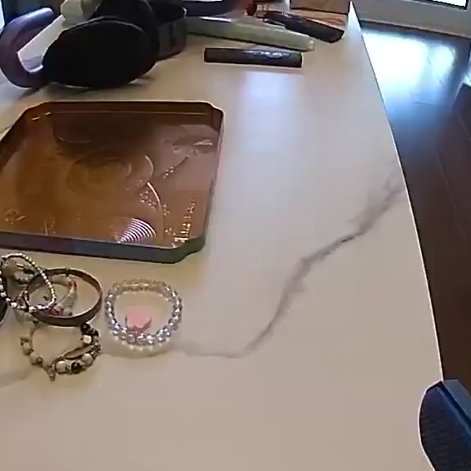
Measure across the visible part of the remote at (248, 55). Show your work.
Physical span ≈ 15.0 cm
Opposite edges: (204, 52), (302, 59)
Apparent span = √((302 - 204)² + (59 - 52)²) = 98 px
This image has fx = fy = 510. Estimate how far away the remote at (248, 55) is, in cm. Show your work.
Depth = focal length × physical span / apparent span = 510 × 15.0 / 98 = 78.1 cm
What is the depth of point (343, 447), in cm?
31.0
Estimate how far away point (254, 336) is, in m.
0.38
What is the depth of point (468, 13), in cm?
202.7
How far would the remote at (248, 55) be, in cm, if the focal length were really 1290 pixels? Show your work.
Depth = focal length × physical span / apparent span = 1290 × 15.0 / 98 = 197.4 cm
